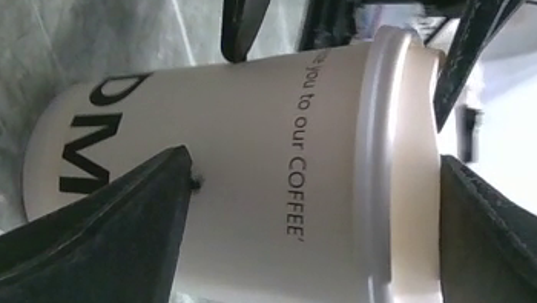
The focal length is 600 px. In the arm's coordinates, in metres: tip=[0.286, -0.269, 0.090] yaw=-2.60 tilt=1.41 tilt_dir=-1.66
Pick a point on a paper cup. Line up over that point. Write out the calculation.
Paper cup: pixel (312, 225)
Where the gripper would land: (206, 162)
Offset right in the image: about -0.009 m, ignoring height (the point only appears right of the landing spot because of the viewpoint)
Offset up in the image: about -0.012 m
Image right, in the arm's axes = (cos(yaw), sin(yaw)) = (cos(-2.60), sin(-2.60)) = (-0.857, -0.516)
Image up, in the arm's axes = (-sin(yaw), cos(yaw)) = (0.516, -0.857)
Move = offset right * image right + offset up * image up = -0.009 * (-0.857, -0.516) + (-0.012) * (0.516, -0.857) = (0.002, 0.015) m
Goal = tip + move = (0.286, -0.269) + (0.002, 0.015) = (0.288, -0.254) m
Distance to move = sqrt(0.002^2 + 0.015^2) = 0.015 m
Lined up to begin with (within 0.02 m)? 0.015 < 0.02, so yes
